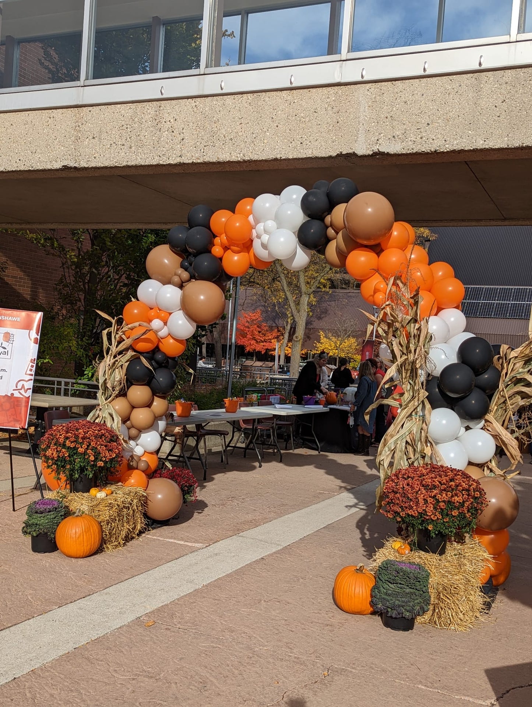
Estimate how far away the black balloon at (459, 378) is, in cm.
503.1
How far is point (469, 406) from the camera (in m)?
5.156
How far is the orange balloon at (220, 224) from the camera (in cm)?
635.9
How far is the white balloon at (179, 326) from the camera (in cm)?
658.2
